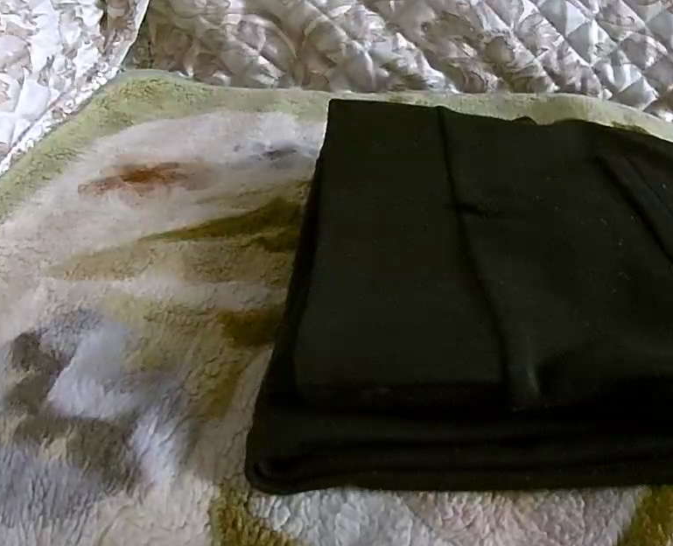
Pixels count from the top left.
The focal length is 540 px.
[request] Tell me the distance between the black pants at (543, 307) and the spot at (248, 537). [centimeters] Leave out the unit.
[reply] 9.7
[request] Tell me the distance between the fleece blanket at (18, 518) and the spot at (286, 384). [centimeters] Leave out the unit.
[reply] 8.5
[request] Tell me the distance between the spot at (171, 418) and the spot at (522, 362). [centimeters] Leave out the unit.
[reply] 10.0
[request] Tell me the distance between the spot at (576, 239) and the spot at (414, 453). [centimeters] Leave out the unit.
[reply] 8.9
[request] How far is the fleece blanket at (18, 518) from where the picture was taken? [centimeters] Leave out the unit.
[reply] 11.8
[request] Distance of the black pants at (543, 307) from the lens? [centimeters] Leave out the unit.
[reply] 13.5
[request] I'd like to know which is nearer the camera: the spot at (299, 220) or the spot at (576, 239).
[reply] spot at (576, 239)
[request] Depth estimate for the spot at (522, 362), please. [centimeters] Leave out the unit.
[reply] 11.8
